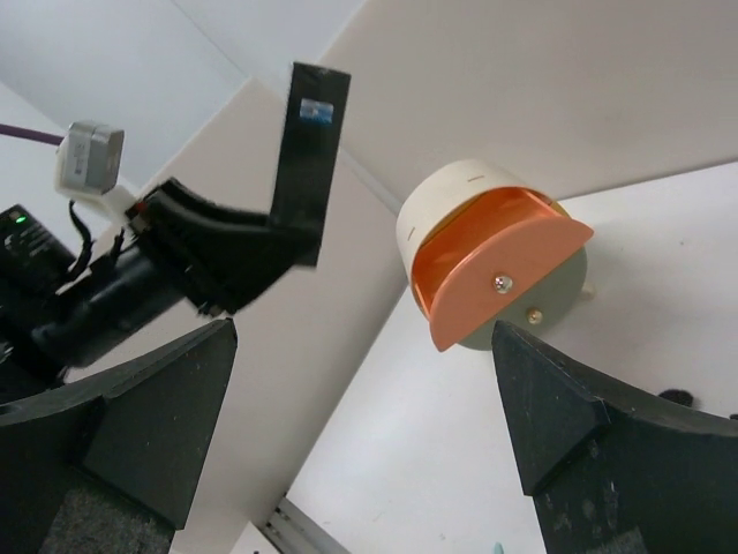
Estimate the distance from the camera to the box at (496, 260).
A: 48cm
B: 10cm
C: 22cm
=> A
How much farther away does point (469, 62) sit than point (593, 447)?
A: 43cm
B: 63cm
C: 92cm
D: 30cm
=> B
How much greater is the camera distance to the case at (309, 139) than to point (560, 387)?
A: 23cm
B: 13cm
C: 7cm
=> A
